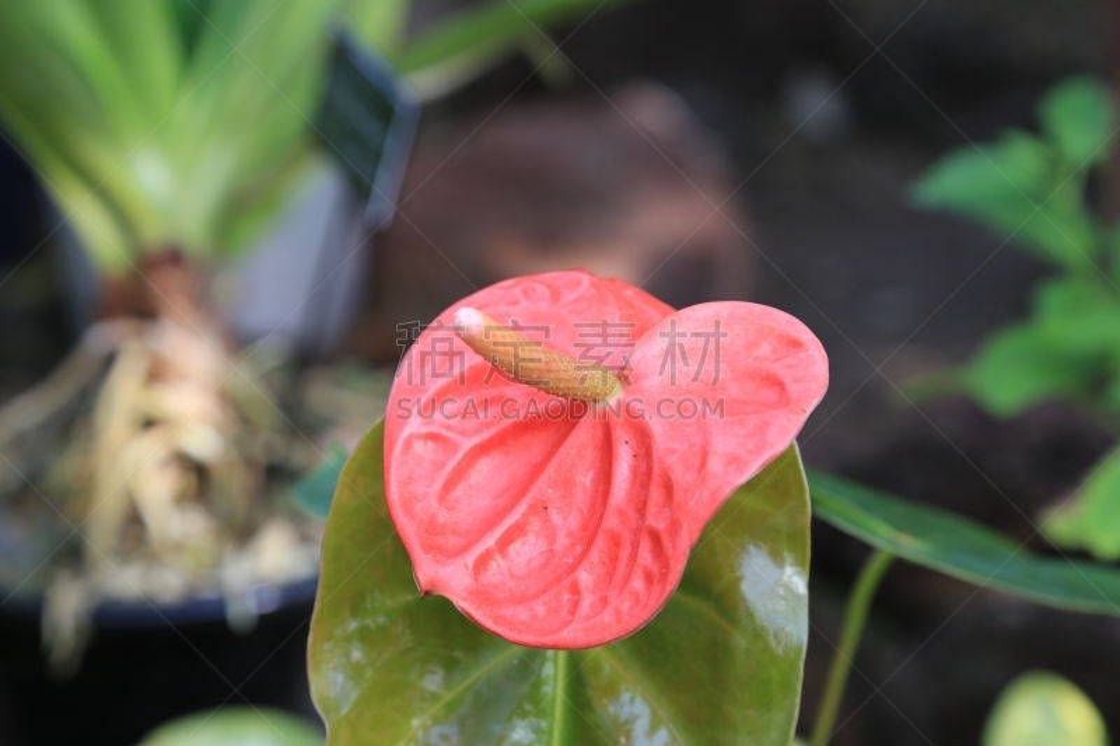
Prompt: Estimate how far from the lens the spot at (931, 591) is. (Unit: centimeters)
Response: 77

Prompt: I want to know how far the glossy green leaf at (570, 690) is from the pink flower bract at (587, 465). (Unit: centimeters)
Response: 5

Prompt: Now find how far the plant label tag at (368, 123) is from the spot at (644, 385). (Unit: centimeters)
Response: 32

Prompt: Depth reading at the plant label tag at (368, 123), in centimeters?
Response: 60

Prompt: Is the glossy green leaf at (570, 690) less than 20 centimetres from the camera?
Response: no

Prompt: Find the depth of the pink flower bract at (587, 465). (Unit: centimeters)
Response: 31

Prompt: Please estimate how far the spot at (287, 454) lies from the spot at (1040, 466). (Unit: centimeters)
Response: 37

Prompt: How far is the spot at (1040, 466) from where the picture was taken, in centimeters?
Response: 77

